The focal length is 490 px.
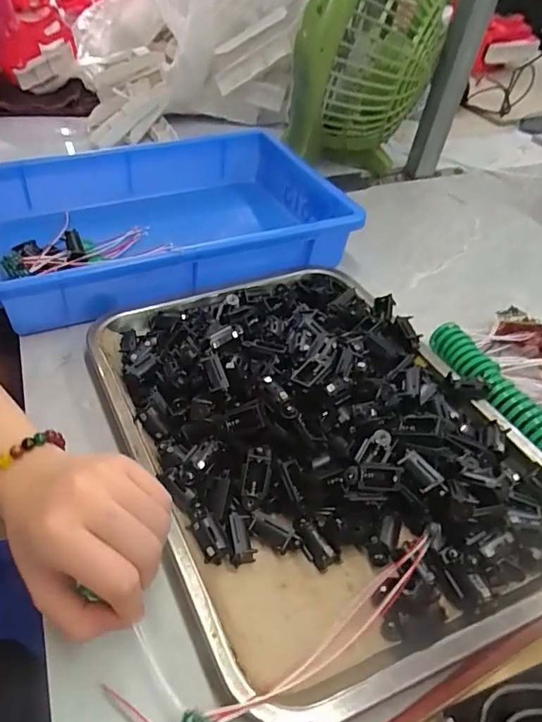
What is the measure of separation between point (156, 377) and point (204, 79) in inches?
24.08

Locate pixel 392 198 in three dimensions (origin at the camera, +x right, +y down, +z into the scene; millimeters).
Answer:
(154, -207, 706)

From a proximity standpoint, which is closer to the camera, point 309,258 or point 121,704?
point 121,704

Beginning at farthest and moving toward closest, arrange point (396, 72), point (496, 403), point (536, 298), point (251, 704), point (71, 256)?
point (396, 72) > point (536, 298) > point (71, 256) > point (496, 403) > point (251, 704)

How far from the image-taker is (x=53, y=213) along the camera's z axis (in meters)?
0.58

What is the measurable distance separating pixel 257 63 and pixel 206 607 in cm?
78.8

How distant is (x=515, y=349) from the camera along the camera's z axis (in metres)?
0.47

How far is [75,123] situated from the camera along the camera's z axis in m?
0.84

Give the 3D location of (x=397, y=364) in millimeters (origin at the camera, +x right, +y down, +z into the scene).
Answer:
(91, 6, 383)

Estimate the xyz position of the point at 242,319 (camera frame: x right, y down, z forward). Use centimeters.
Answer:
(-2.6, -3.0, 40.1)

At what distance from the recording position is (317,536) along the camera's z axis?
297mm

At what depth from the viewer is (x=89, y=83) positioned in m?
0.89

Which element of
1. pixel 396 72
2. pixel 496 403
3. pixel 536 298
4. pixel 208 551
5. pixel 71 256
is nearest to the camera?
pixel 208 551

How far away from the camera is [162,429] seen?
339 millimetres

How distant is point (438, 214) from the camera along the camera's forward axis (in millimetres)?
669

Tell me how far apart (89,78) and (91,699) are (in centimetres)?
95.6

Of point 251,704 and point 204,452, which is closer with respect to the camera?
point 251,704

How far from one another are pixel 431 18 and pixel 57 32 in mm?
631

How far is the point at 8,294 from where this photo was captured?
38.3cm

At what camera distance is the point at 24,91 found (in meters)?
0.89

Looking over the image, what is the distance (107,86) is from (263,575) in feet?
2.62

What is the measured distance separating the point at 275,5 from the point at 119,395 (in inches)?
27.33

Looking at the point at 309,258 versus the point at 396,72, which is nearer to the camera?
the point at 309,258
